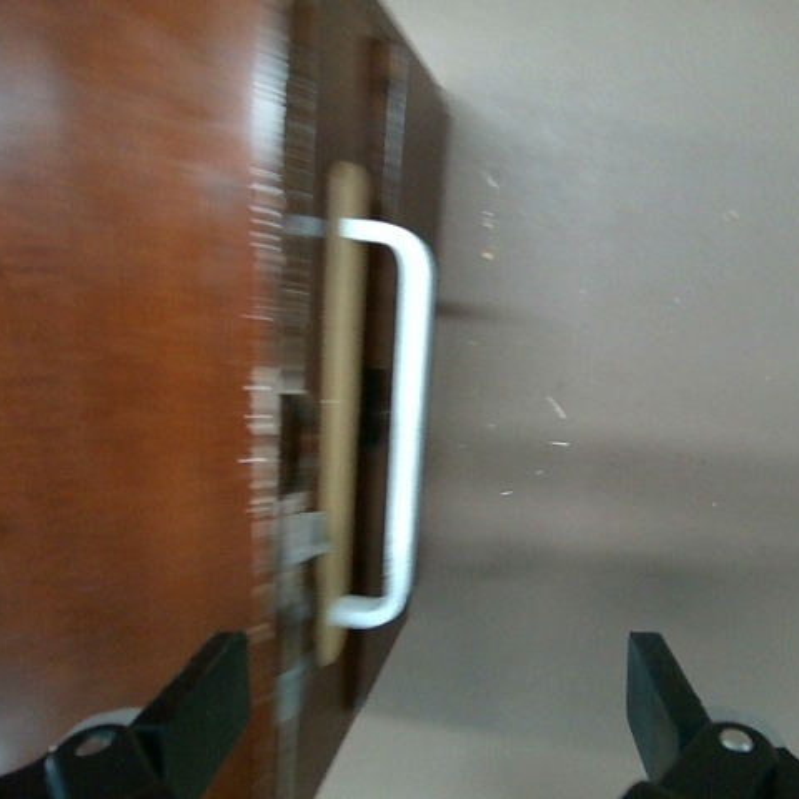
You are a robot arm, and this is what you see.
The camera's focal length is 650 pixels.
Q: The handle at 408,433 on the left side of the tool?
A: Yes
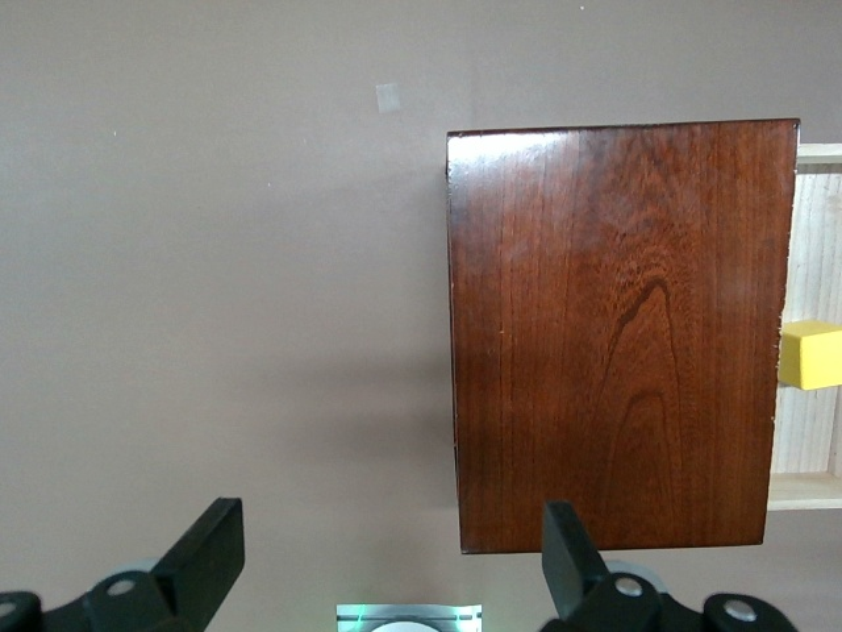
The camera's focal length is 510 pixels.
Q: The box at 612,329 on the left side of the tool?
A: No
